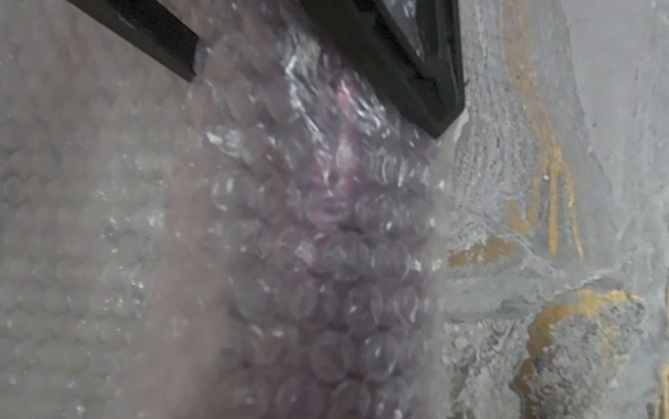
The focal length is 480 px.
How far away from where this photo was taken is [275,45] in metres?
0.102

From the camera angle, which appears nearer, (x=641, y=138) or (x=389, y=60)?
(x=389, y=60)

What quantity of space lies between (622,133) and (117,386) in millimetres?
189

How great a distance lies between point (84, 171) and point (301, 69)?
128 millimetres

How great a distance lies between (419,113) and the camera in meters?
0.102

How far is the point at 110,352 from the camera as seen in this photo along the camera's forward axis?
0.191 meters

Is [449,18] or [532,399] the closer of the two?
[449,18]

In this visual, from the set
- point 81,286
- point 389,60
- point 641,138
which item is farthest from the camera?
point 81,286

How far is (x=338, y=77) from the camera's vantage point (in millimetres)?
103

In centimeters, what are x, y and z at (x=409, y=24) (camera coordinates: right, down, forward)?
(1.7, -3.8, 10.3)

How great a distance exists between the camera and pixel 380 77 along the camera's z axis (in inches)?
3.84

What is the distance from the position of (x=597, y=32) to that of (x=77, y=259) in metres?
0.196

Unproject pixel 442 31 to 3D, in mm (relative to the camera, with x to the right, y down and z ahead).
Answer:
(25, -37, 103)

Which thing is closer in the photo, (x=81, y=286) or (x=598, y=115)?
(x=598, y=115)

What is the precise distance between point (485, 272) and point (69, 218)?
15.5 cm

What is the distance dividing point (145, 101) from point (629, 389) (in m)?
0.185

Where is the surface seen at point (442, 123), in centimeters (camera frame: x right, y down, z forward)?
(2.5, -1.8, 10.6)

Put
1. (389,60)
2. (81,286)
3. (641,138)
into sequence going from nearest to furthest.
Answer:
1. (389,60)
2. (641,138)
3. (81,286)

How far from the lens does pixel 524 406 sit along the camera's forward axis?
0.136 metres

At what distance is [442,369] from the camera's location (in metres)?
0.146

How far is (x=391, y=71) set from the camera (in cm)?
9.6

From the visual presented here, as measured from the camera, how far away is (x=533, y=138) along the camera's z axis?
137 millimetres
